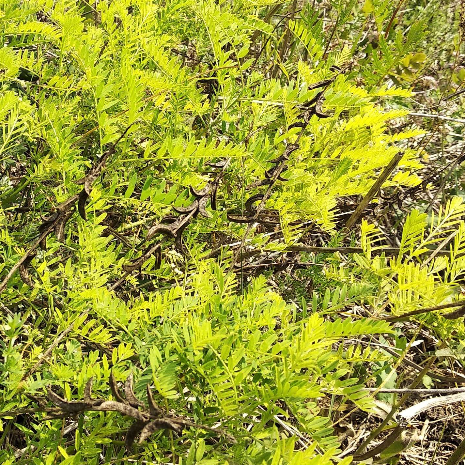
Compute the depth of the brown dried stem with pods at <55, 224> in camera coordinates. No need to be exact.
Answer: About 66 cm
Compute the depth of the cluster of dried pods at <122, 407> in camera coordinates. No need to be exact.
Answer: About 55 cm
Compute the depth of pixel <196, 198> in camera coordinates. No need to be exact.
Answer: About 71 cm
